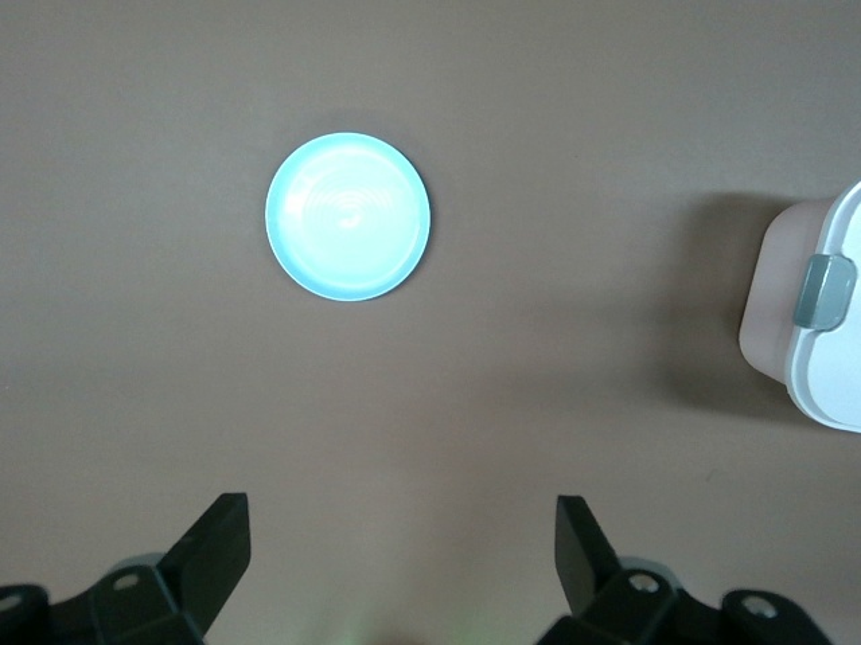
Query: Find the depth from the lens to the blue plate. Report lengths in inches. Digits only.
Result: 23.3
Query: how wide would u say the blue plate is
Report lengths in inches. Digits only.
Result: 7.3
